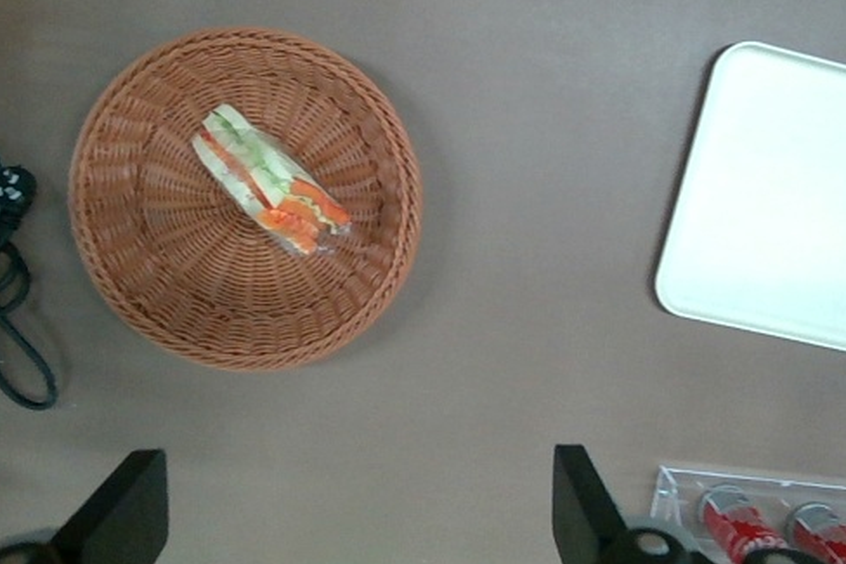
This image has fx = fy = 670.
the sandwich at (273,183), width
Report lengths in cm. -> about 5.7 centimetres
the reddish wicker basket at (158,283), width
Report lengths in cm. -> about 28.6 centimetres
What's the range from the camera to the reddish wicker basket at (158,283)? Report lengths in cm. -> about 58.3 centimetres
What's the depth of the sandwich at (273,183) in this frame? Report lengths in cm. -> about 54.0 centimetres
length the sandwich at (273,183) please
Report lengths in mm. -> about 146 millimetres
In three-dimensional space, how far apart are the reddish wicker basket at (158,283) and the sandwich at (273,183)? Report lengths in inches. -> about 5.8 inches
